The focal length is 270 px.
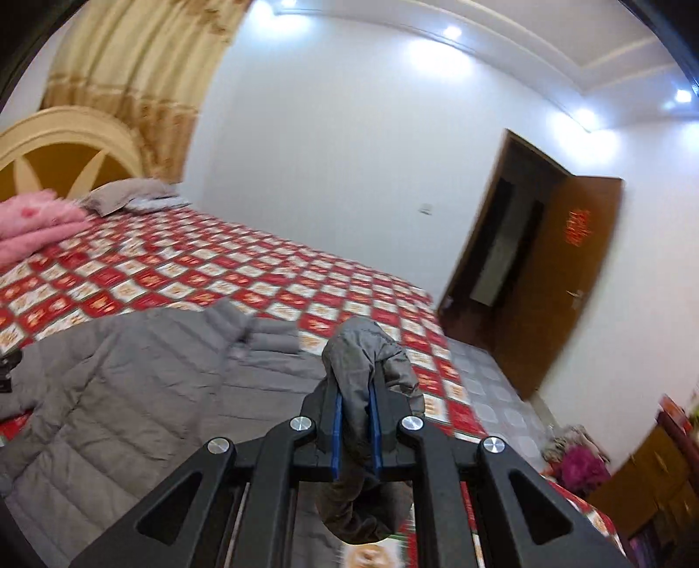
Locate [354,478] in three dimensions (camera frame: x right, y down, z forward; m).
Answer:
(0.001, 0.069, 0.088)

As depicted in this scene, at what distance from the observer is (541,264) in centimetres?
207.5

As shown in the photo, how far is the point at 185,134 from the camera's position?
1396 millimetres

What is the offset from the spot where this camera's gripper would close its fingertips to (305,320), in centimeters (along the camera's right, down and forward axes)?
(-12.2, 1.5, 55.4)

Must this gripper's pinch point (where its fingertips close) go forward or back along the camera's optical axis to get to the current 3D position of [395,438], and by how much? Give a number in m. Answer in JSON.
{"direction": "back", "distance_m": 0.056}

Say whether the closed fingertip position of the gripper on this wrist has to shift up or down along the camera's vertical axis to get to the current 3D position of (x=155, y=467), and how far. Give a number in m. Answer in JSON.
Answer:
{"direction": "down", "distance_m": 0.153}

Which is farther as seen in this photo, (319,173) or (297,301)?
(319,173)

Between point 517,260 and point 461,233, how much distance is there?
2.15 m

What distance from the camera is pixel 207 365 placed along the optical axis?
38.7 centimetres

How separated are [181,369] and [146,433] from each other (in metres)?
0.13

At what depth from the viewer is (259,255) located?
1.02 meters

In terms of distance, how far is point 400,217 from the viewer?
83.29 inches

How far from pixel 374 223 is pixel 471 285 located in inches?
90.44

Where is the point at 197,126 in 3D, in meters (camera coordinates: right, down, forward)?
(-1.261, -1.409, 1.577)

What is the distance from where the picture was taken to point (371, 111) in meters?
1.81

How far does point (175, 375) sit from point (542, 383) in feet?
7.74

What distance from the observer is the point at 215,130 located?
183.1 cm

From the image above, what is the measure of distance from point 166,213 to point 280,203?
45.16 inches

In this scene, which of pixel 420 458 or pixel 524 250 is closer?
pixel 420 458

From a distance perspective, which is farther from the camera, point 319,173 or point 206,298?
point 319,173

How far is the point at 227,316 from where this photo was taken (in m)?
0.49

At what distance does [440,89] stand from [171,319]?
8.056ft

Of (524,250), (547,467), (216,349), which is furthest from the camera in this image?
(524,250)

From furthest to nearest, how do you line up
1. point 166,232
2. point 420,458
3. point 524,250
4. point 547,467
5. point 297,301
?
1. point 524,250
2. point 547,467
3. point 166,232
4. point 297,301
5. point 420,458

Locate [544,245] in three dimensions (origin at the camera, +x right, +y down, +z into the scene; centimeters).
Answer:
(185.2, -53.0, 207.8)

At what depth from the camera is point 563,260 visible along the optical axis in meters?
1.77

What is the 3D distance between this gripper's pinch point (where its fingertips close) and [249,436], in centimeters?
24.7
